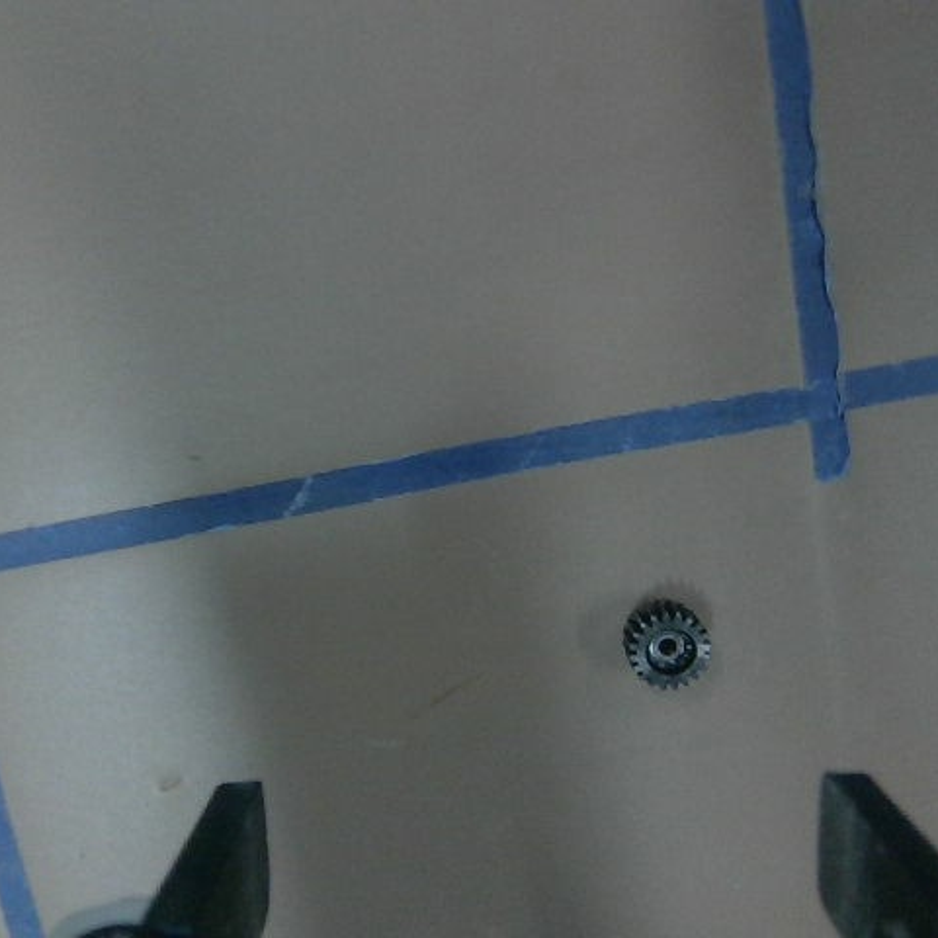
Along the gripper's pointing direction, how far is the fingertip plane from the bearing gear in cm? Format: JSON
Answer:
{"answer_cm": 8.3}
Which side of the fingers is the bearing gear on, and how far over in cm? Format: JSON Use signs: + is left.
Answer:
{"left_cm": -4.1}
